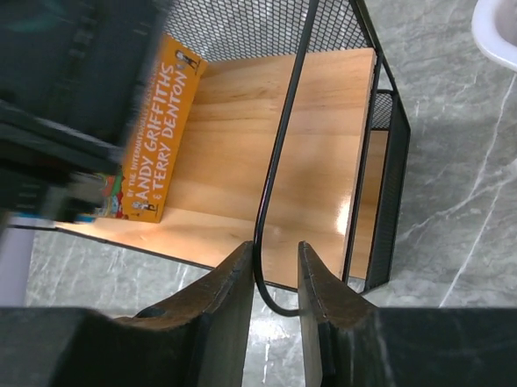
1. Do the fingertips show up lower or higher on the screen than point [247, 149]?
lower
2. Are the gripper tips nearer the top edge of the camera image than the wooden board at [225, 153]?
no
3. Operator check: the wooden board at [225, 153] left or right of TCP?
left
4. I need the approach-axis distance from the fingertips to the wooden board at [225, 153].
10.5 cm
